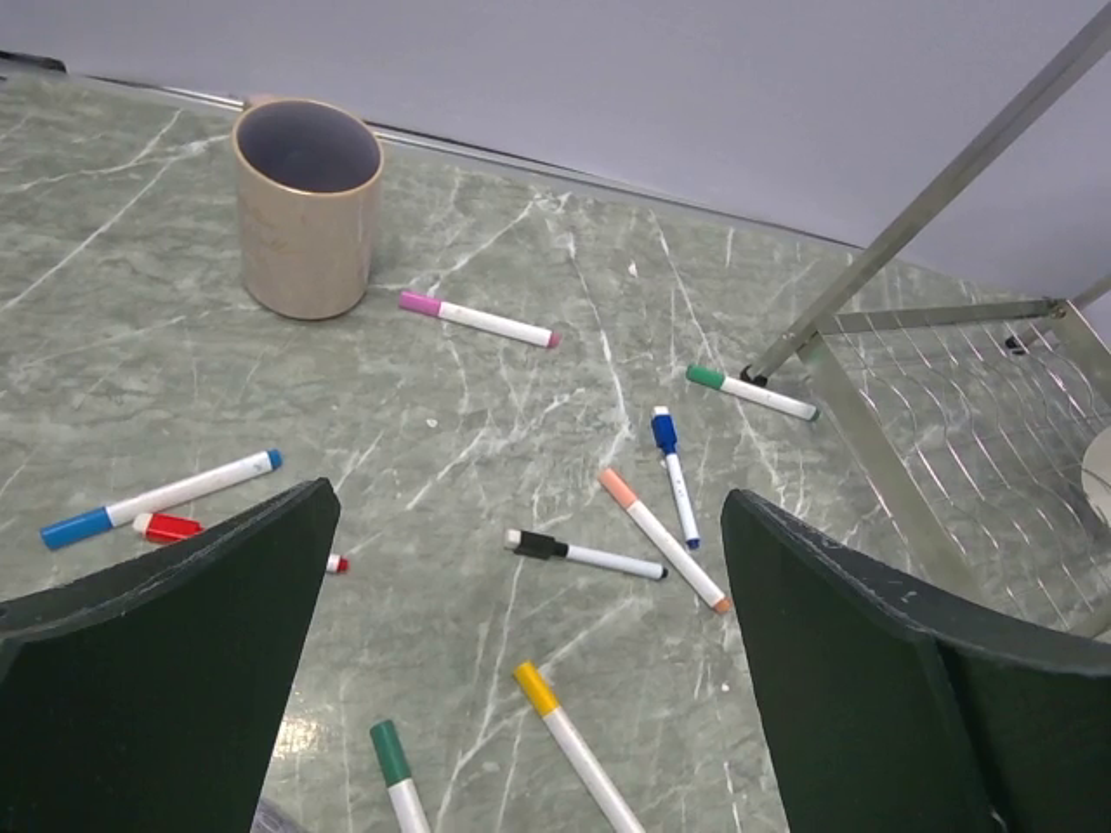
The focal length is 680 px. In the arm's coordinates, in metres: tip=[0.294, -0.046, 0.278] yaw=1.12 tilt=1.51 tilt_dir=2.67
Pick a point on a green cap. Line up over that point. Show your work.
Green cap: at (387, 745)
Going straight down, the gripper lands at: (384, 730)
Offset right in the image ≈ 0.003 m
Offset up in the image ≈ -0.007 m
Image right, in the arm's axes = (cos(yaw), sin(yaw)) = (cos(1.12), sin(1.12)) = (0.436, 0.900)
Image up, in the arm's axes = (-sin(yaw), cos(yaw)) = (-0.900, 0.436)
Move = offset right * image right + offset up * image up = 0.003 * (0.436, 0.900) + (-0.007) * (-0.900, 0.436) = (0.008, 0.000) m
New position = tip + move = (0.294, -0.046) + (0.008, 0.000) = (0.302, -0.046) m
Distance to move = sqrt(0.008^2 + 0.000^2) = 0.008 m
Lined up before the move (within 0.02 m)? 0.008 < 0.02, so yes
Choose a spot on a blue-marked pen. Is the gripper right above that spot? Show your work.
Blue-marked pen: at (665, 434)
Going straight down, the gripper lands at: (384, 730)
Offset right in the image ≈ 0.174 m
Offset up in the image ≈ 0.216 m
Image right, in the arm's axes = (cos(yaw), sin(yaw)) = (cos(1.12), sin(1.12)) = (0.436, 0.900)
Image up, in the arm's axes = (-sin(yaw), cos(yaw)) = (-0.900, 0.436)
Move = offset right * image right + offset up * image up = 0.174 * (0.436, 0.900) + 0.216 * (-0.900, 0.436) = (-0.119, 0.251) m
New position = tip + move = (0.294, -0.046) + (-0.119, 0.251) = (0.175, 0.205) m
Distance to move = sqrt((-0.119)^2 + 0.251^2) = 0.278 m
Lined up (within 0.02 m)? 0.278 >= 0.02, so no
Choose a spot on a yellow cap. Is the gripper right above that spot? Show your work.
Yellow cap: at (539, 693)
Going straight down, the gripper lands at: (384, 730)
Offset right in the image ≈ 0.083 m
Offset up in the image ≈ 0.026 m
Image right, in the arm's axes = (cos(yaw), sin(yaw)) = (cos(1.12), sin(1.12)) = (0.436, 0.900)
Image up, in the arm's axes = (-sin(yaw), cos(yaw)) = (-0.900, 0.436)
Move = offset right * image right + offset up * image up = 0.083 * (0.436, 0.900) + 0.026 * (-0.900, 0.436) = (0.013, 0.086) m
New position = tip + move = (0.294, -0.046) + (0.013, 0.086) = (0.307, 0.040) m
Distance to move = sqrt(0.013^2 + 0.086^2) = 0.087 m
Lined up (within 0.02 m)? 0.087 >= 0.02, so no
